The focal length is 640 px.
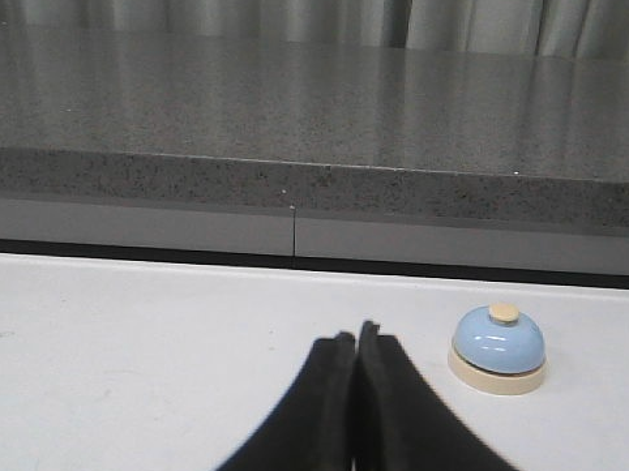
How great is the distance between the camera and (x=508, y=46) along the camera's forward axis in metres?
1.017

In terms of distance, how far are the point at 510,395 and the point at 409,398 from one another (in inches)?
13.36

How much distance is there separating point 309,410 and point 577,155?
51.2 cm

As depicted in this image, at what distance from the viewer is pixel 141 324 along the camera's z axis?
18.52 inches

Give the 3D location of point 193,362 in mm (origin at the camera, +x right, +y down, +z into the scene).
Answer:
(-79, 84, 430)

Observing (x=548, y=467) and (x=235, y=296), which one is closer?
(x=548, y=467)

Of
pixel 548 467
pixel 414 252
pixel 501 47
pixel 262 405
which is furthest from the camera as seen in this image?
pixel 501 47

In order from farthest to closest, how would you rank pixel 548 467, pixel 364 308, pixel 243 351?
pixel 364 308 > pixel 243 351 > pixel 548 467

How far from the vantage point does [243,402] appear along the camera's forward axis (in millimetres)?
394

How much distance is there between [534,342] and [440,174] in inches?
6.10

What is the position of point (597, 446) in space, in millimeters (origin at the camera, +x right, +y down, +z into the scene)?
(163, 122, 363)

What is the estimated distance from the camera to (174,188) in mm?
524

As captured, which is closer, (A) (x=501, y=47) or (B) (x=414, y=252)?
(B) (x=414, y=252)

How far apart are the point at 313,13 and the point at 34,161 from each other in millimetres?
637

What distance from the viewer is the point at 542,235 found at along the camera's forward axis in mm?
525

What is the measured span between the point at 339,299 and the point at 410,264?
82mm

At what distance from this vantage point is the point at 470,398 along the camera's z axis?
0.402m

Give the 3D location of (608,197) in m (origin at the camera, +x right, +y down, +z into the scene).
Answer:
(0.230, -0.030, 0.490)

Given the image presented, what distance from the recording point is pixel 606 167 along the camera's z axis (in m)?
0.514

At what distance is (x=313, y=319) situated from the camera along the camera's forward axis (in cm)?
48.1

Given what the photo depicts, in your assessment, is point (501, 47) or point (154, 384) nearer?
point (154, 384)

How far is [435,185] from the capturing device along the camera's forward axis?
50.2 centimetres

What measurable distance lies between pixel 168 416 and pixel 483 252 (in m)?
0.292
